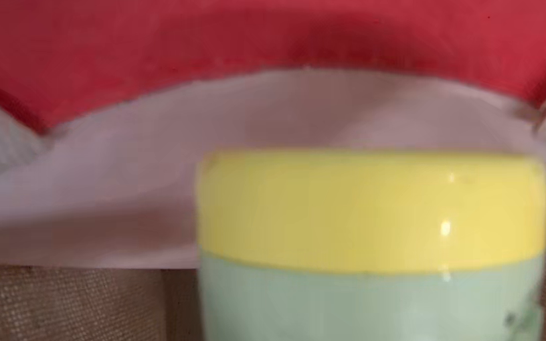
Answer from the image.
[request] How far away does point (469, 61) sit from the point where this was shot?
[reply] About 6.5 centimetres.
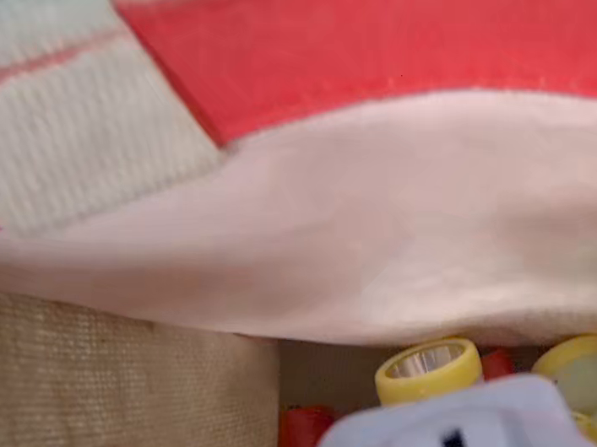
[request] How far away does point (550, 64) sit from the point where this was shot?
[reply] About 8.3 centimetres.
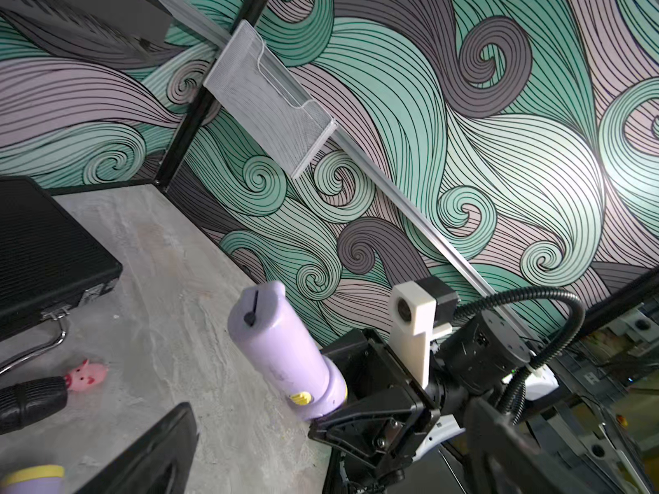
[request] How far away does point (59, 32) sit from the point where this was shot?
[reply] About 39.5 centimetres.
